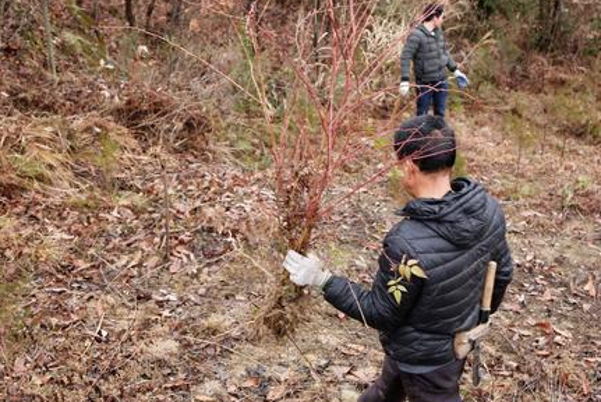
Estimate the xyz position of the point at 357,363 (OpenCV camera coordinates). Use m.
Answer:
(0.32, 0.91, 3.93)

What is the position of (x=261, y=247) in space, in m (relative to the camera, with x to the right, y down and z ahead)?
(-0.27, 0.32, 4.83)

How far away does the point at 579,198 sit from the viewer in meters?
6.46

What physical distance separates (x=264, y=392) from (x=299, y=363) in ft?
1.03

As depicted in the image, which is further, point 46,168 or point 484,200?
point 46,168

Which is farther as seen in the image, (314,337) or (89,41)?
(89,41)

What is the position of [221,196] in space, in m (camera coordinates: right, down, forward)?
(-0.65, -0.04, 5.71)

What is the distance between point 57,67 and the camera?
7583mm

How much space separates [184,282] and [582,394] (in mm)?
2487

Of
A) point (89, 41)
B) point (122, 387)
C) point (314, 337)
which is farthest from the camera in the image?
point (89, 41)

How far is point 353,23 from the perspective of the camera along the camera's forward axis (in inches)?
113

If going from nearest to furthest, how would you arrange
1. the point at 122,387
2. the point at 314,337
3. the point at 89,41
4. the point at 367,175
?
the point at 122,387 → the point at 314,337 → the point at 367,175 → the point at 89,41

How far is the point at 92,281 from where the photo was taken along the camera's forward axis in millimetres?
4456

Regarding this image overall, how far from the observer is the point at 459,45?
11.9 metres

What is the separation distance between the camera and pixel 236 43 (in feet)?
27.2

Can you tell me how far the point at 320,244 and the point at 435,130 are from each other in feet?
8.99

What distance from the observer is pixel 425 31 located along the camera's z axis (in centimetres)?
702

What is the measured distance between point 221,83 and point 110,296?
3.65 m

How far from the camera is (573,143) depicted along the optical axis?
8.93 metres

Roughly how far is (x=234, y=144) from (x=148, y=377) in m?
3.66

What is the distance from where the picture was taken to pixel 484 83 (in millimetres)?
11059

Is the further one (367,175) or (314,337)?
(367,175)

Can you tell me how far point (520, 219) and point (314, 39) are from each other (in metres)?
3.98
